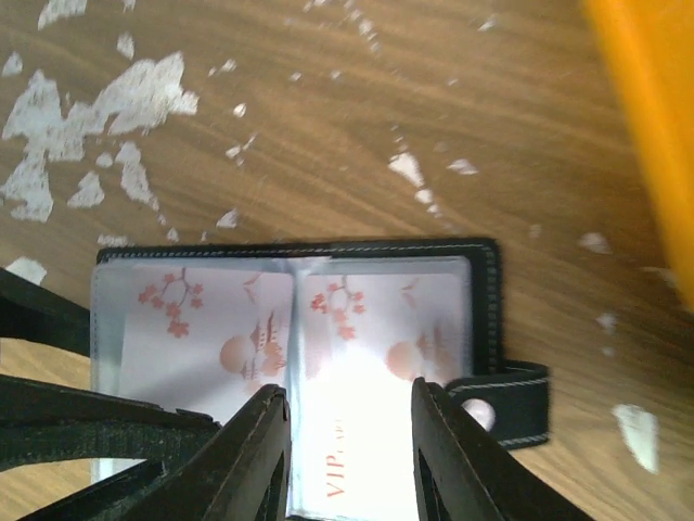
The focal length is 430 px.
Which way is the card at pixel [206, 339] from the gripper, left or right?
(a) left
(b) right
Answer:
a
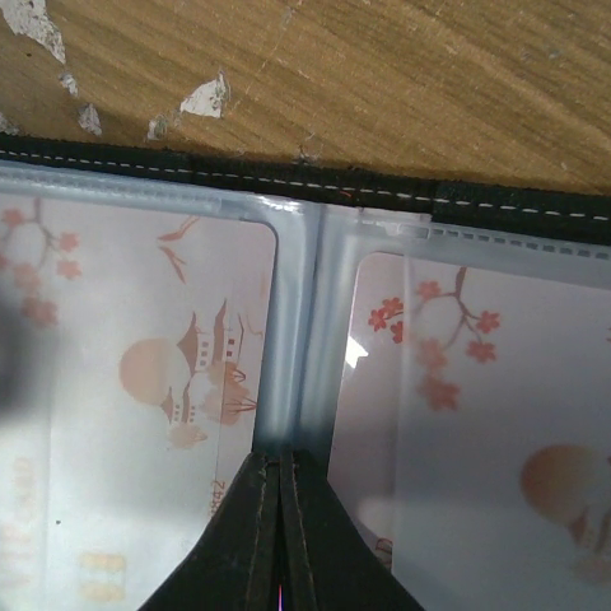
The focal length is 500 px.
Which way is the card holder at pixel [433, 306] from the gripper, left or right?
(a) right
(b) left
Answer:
a
